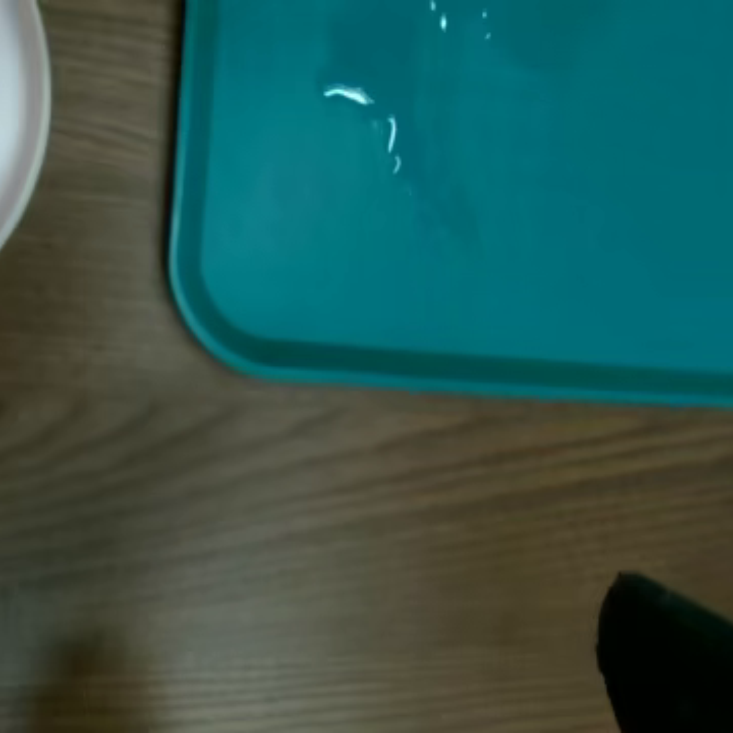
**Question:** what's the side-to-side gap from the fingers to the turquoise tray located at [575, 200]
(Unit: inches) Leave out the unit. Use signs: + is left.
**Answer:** -5.4

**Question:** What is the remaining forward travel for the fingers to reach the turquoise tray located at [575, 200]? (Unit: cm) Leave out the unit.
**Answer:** 24.1

